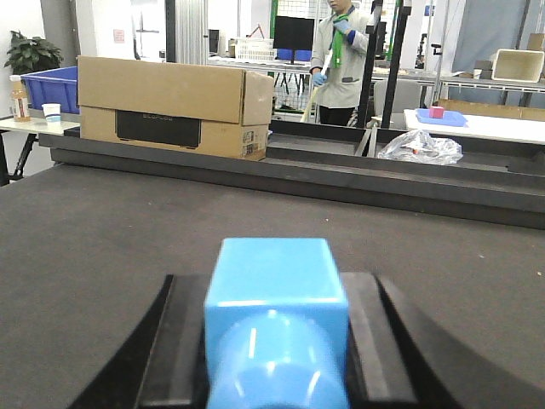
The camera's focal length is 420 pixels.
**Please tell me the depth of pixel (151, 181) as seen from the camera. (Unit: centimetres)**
Maybe 107.2 centimetres.

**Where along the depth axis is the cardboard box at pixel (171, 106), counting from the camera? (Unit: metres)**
The depth is 1.052 metres.

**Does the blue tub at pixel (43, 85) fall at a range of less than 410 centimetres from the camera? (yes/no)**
yes

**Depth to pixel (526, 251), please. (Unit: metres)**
That's 0.803 metres.

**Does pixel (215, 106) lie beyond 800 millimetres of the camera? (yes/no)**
yes

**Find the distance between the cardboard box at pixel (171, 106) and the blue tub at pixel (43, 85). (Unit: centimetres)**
Approximately 102.1 centimetres.

